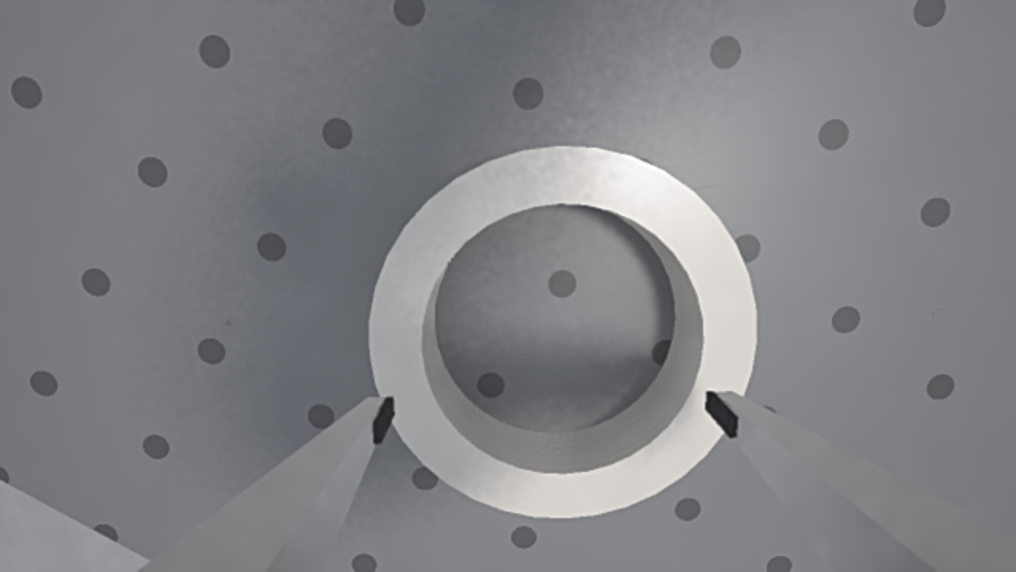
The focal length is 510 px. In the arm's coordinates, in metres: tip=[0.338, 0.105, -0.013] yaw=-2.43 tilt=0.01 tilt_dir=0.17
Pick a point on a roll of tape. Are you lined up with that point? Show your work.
Roll of tape: at (616, 444)
Where the gripper would land: (540, 351)
Error right in the image ≈ 0.022 m
Error up in the image ≈ -0.024 m
Image right, in the arm's axes = (cos(yaw), sin(yaw)) = (cos(-2.43), sin(-2.43)) = (-0.757, -0.653)
Image up, in the arm's axes = (-sin(yaw), cos(yaw)) = (0.653, -0.757)
Move = error right × image right + error up × image up = 0.022 × (-0.757, -0.653) + (-0.024) × (0.653, -0.757) = (-0.032, 0.004) m
Goal = tip + move = (0.338, 0.105) + (-0.032, 0.004) = (0.306, 0.109) m
Distance to move = √((-0.032)² + 0.004²) = 0.032 m
Lined up (within 0.02 m)? 0.032 ≥ 0.02, so no
